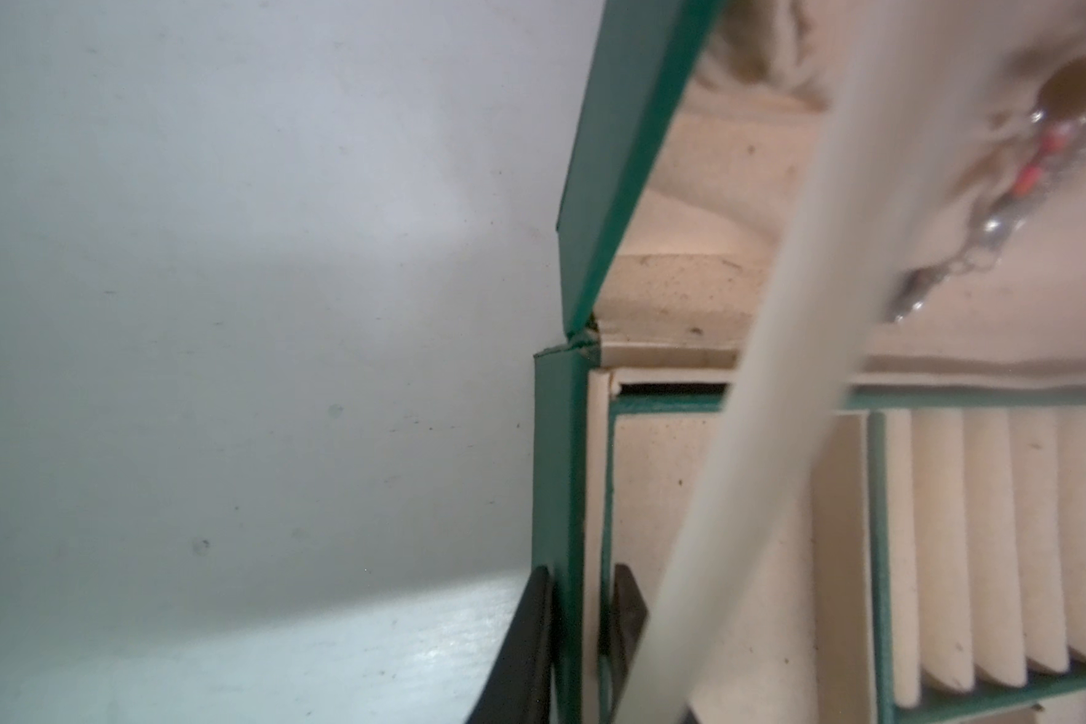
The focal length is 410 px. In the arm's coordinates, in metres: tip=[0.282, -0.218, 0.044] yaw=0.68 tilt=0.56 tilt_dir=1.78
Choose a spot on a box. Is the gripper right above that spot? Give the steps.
Box: at (932, 515)
Going straight down, the gripper lands at: (550, 521)
Gap right in the image ~ 0.107 m
Gap up in the image ~ 0.005 m
Image right, in the arm's axes = (cos(yaw), sin(yaw)) = (cos(0.68), sin(0.68)) = (0.778, 0.629)
Image up, in the arm's axes = (-sin(yaw), cos(yaw)) = (-0.629, 0.778)
Move = gap right * image right + gap up * image up = 0.107 * (0.778, 0.629) + 0.005 * (-0.629, 0.778) = (0.080, 0.071) m
Goal = tip + move = (0.282, -0.218) + (0.080, 0.071) = (0.362, -0.147) m
Distance to move = sqrt(0.080**2 + 0.071**2) = 0.107 m
Lined up (within 0.02 m)? 0.107 >= 0.02, so no
